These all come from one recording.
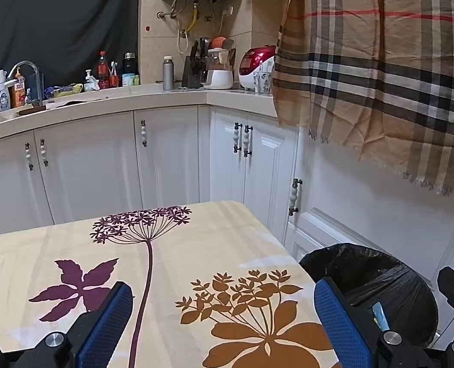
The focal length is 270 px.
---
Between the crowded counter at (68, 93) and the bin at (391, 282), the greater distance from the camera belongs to the crowded counter.
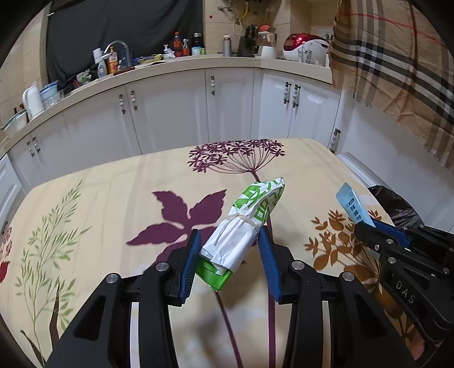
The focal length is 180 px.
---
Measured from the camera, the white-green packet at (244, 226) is 110 mm away.
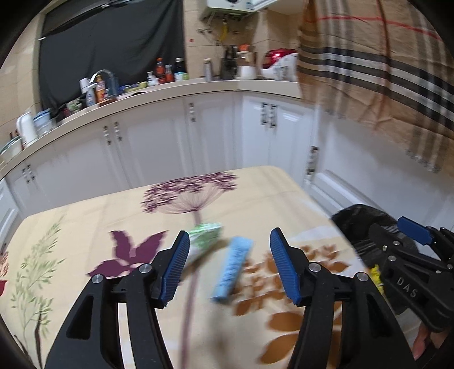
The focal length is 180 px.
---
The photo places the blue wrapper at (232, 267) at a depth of 162 mm.
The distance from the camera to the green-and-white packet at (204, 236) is 179 mm.
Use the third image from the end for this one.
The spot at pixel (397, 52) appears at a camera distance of 366 mm.
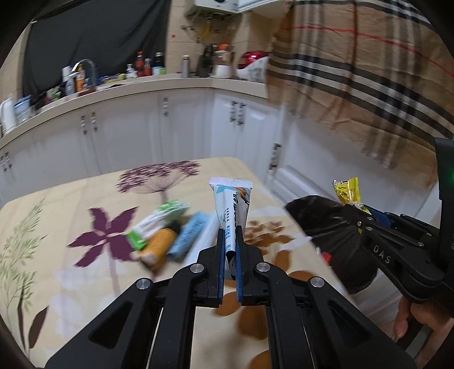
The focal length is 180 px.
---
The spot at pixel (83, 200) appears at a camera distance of 237 mm.
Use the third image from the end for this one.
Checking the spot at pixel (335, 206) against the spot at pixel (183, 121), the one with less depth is the spot at pixel (335, 206).
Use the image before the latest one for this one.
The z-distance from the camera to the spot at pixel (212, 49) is 1125 mm.
